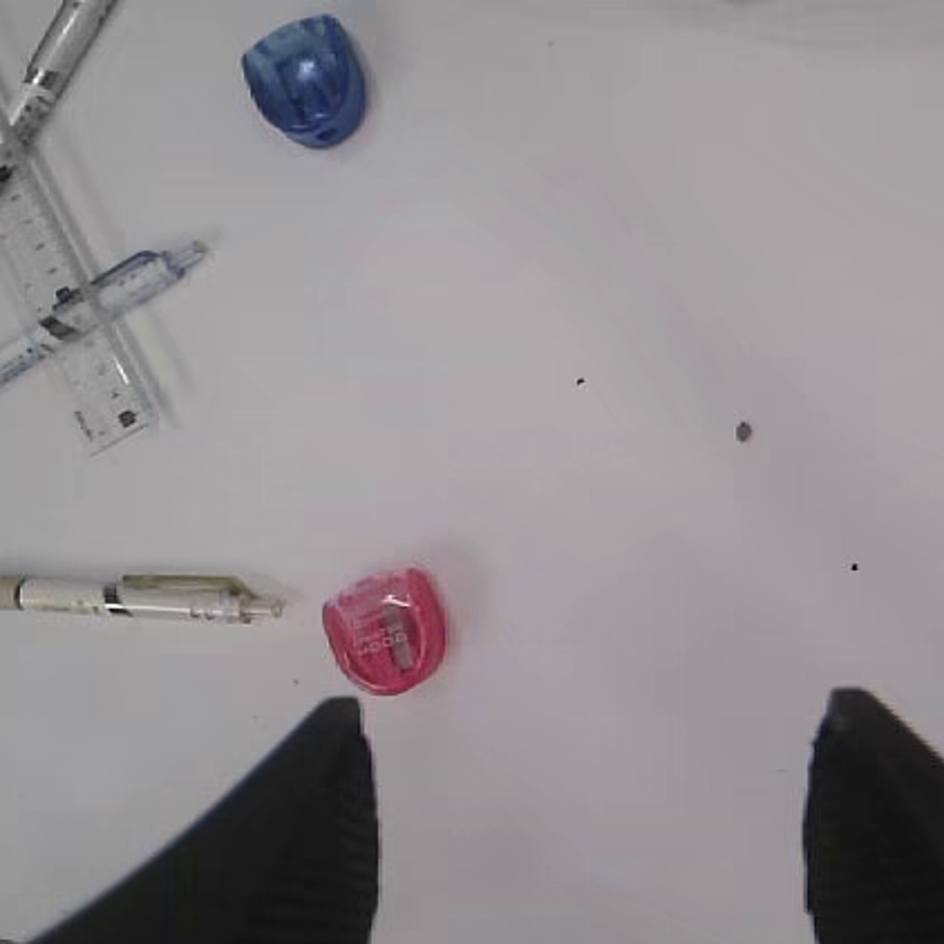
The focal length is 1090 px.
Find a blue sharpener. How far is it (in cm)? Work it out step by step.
Location: (305, 77)
Edge pixels: (255, 103), (363, 67)
Span in the image = sqrt((363 - 255)**2 + (103 - 67)**2) = 114 px
Actual span ~ 3.9 cm
Distance from the camera = focal length * actual span / span in the image = 1090 * 3.9 / 114 = 37.3 cm
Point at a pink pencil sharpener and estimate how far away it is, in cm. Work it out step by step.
Location: (385, 629)
Edge pixels: (336, 660), (444, 606)
Span in the image = sqrt((444 - 336)**2 + (660 - 606)**2) = 121 px
Actual span ~ 4.0 cm
Distance from the camera = focal length * actual span / span in the image = 1090 * 4.0 / 121 = 36.0 cm
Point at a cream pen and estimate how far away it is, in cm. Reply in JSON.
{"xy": [88, 596], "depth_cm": 39.3}
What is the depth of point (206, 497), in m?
0.398
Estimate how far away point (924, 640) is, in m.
0.363
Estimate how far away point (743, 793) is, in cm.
37.1
